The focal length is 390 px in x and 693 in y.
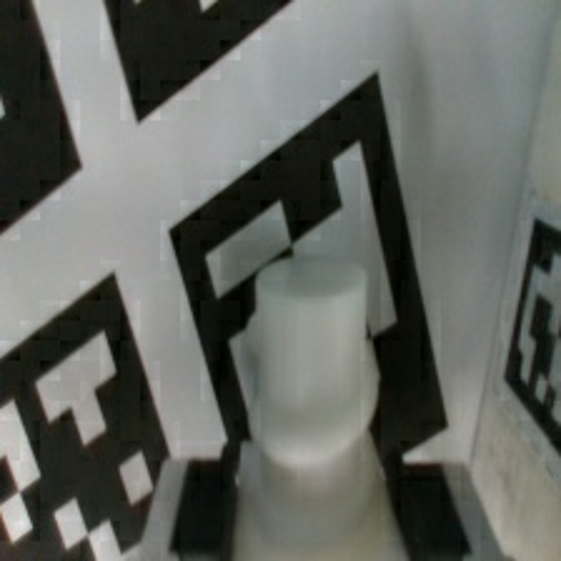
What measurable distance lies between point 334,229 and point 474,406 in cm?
4.0

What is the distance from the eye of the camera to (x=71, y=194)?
85 mm

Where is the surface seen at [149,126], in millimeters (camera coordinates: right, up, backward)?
(-28, 18, -83)

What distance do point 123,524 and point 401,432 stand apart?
6.7cm

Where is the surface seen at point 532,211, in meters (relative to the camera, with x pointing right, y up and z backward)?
(0.050, 0.007, -0.081)

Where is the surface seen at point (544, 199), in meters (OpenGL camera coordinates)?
(0.051, 0.008, -0.078)

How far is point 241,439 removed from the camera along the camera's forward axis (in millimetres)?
93

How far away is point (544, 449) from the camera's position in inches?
2.84

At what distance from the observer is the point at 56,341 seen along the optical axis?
0.089 meters

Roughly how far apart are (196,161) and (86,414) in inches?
1.67

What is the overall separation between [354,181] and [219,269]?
0.102 feet

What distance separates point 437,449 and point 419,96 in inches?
1.80

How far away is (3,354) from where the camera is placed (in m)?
0.090

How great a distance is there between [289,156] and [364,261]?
0.82 inches

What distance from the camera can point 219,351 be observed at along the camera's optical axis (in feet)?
0.294

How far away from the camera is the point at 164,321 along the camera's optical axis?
0.291ft

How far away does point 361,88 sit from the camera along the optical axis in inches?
3.21

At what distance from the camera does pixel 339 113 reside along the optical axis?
0.082 meters
